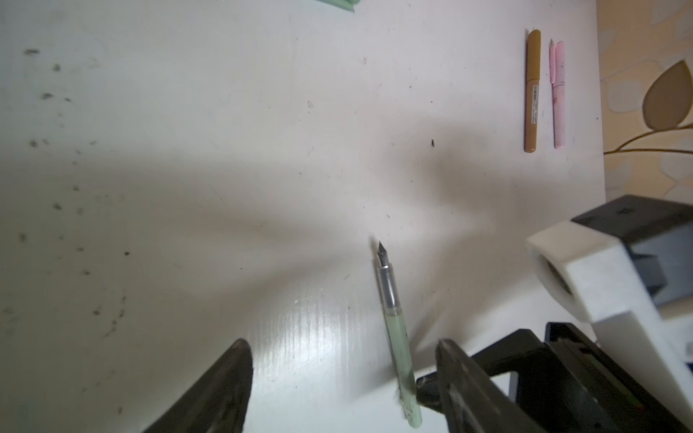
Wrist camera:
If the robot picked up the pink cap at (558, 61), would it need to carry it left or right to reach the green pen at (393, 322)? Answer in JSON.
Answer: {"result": "left"}
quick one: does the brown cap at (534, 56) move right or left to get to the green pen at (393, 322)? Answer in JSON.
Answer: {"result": "left"}
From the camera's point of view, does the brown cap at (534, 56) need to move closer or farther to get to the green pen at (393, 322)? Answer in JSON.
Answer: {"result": "closer"}
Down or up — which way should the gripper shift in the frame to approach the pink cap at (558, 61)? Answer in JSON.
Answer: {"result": "up"}
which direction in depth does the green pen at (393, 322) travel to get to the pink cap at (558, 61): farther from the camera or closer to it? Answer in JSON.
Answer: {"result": "farther"}
